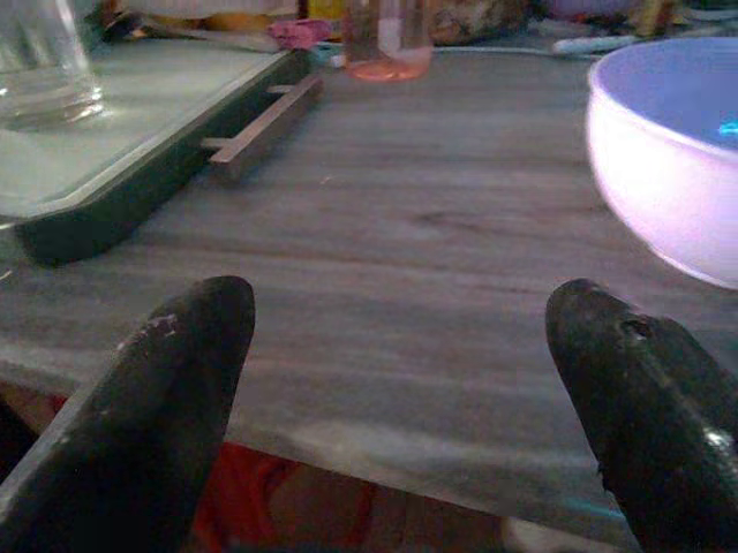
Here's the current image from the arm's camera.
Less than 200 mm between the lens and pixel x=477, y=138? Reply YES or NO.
NO
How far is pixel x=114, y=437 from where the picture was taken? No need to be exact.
~56 mm
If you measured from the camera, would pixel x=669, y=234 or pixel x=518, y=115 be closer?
pixel x=669, y=234
